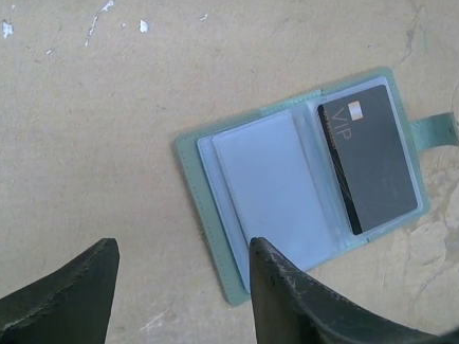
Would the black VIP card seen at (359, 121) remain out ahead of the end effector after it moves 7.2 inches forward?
nope

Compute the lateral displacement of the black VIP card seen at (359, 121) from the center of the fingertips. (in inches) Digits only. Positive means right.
4.2

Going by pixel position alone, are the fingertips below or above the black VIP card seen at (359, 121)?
below

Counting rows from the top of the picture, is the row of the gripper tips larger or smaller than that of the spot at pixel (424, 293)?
smaller

